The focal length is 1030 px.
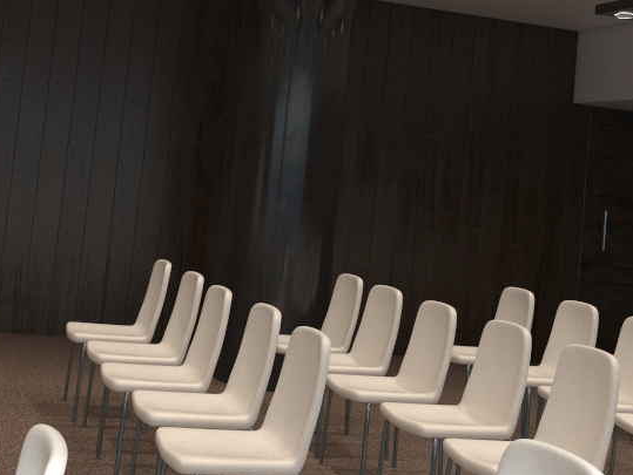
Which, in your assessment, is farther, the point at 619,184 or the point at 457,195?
the point at 619,184

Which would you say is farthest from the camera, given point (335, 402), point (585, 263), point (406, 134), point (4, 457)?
point (585, 263)

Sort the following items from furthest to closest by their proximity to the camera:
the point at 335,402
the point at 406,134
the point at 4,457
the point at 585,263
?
the point at 585,263 → the point at 406,134 → the point at 335,402 → the point at 4,457

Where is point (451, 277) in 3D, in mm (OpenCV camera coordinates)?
(1215, 344, 9684)

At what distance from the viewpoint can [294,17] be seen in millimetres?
7126

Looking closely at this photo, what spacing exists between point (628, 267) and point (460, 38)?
2.81 metres

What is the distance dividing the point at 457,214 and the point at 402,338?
1235 millimetres

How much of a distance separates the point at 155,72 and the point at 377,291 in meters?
3.38

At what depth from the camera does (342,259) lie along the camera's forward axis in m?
9.28

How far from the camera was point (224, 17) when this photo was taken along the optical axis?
28.5 feet

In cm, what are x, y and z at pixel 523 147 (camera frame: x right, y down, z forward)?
(192, -86, 986)

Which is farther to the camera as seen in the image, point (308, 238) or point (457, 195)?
point (457, 195)

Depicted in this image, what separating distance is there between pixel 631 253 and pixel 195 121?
452 centimetres

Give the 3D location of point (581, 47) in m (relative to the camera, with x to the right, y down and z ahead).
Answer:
(2.51, -1.81, 9.93)

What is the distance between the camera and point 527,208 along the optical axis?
391 inches

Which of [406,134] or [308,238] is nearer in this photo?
[308,238]

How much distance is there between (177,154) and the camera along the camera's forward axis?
341 inches

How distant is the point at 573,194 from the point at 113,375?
636 cm

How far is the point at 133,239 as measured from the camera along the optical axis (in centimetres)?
858

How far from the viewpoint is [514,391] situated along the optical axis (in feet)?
15.5

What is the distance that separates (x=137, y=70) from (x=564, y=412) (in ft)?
17.0

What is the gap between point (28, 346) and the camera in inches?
307

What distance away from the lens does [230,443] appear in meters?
3.89
